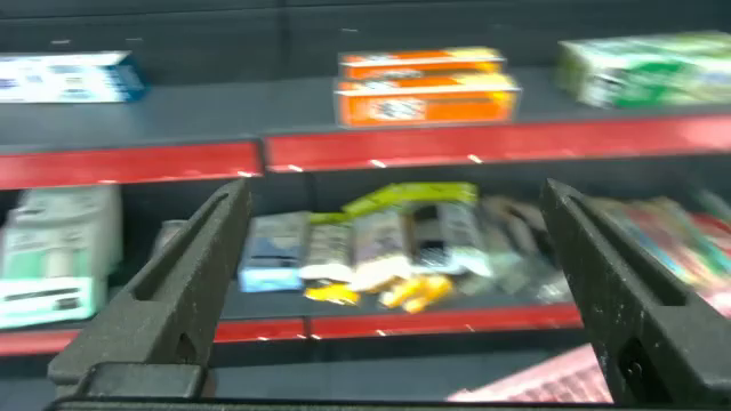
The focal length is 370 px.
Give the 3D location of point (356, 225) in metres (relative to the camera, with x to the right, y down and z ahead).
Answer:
(-0.005, 0.042, 0.870)

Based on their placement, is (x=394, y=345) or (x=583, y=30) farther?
(x=394, y=345)

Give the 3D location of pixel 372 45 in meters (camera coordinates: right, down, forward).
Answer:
(0.024, -0.282, 0.652)

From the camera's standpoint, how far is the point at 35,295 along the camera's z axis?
0.759 meters

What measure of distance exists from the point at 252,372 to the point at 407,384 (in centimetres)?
43.6

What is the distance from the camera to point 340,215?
92.4cm

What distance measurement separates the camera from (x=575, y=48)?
478 mm

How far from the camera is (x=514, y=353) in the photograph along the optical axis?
1.072 metres

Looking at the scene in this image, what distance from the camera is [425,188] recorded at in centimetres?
85.4

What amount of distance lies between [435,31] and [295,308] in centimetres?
59.5

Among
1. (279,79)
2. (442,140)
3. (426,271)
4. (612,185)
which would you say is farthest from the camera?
(612,185)

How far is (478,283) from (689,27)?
0.604m

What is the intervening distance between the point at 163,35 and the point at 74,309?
56.0 centimetres

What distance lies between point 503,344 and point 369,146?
89.2 cm

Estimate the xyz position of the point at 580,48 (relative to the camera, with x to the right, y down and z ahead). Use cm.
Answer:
(28.4, -20.4, 47.6)

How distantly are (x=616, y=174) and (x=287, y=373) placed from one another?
100.0 centimetres

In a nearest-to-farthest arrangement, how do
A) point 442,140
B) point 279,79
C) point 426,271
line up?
point 442,140 → point 279,79 → point 426,271

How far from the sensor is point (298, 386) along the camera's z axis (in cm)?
104.8

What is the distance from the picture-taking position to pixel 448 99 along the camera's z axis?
42.3cm

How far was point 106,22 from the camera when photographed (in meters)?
0.660

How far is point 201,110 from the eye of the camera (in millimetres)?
503

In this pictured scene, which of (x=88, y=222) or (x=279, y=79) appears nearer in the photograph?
(x=279, y=79)

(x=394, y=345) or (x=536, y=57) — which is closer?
(x=536, y=57)
